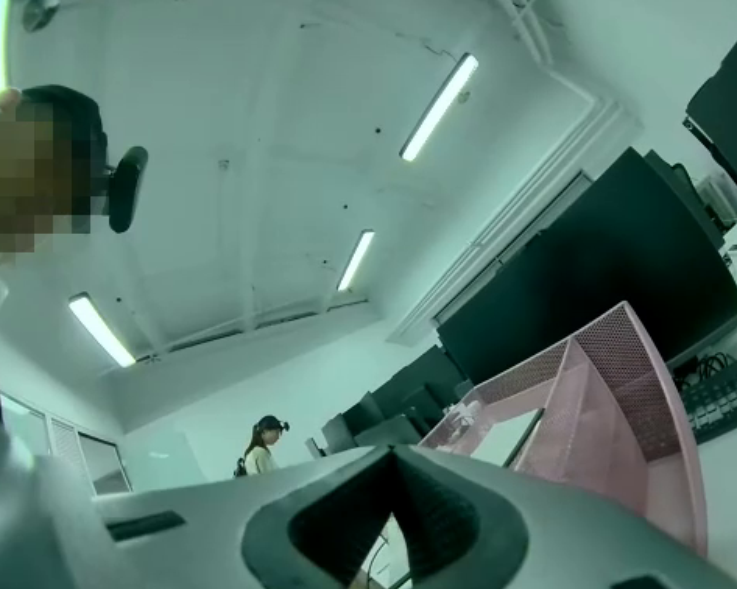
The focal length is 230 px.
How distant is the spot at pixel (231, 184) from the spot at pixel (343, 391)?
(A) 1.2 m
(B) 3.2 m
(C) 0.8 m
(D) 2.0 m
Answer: B
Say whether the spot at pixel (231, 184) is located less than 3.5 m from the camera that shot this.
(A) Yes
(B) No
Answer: A
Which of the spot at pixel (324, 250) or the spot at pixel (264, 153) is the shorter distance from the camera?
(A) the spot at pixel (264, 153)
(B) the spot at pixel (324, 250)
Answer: A
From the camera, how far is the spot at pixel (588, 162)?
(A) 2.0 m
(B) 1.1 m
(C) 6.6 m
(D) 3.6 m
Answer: A
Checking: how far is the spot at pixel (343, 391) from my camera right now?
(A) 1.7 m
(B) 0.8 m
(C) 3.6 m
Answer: C
